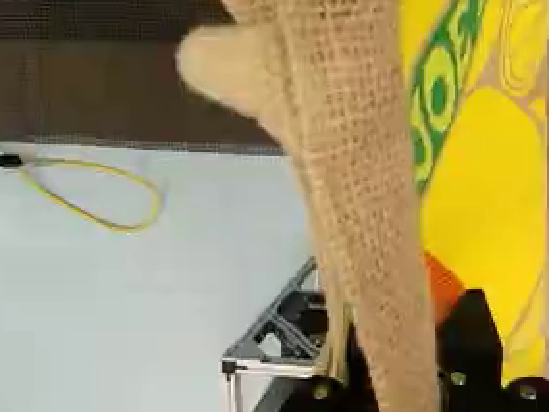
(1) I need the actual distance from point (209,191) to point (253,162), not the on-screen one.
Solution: approx. 0.15 meters
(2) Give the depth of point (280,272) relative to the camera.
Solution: approx. 1.32 meters
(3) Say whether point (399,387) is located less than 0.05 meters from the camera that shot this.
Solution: no
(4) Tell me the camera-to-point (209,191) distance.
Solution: approx. 1.33 meters
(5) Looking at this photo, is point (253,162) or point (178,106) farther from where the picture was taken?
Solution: point (253,162)
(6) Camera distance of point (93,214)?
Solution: approx. 1.45 meters
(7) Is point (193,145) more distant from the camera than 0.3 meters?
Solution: yes
